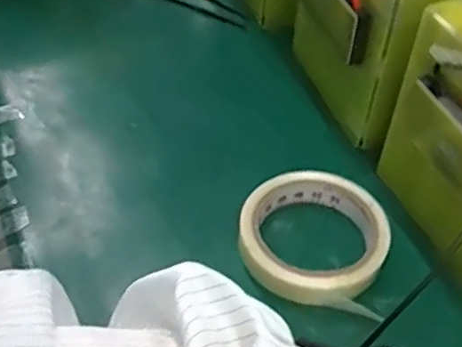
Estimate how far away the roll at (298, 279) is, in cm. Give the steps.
Opposite edges: (238, 245), (390, 245)
Physical size ≈ 10.4 cm
Apparent size = 390 - 238 = 152 px
Focal length ≈ 640 px
Depth = focal length · physical size / apparent size = 640 · 10.4 / 152 = 43.8 cm
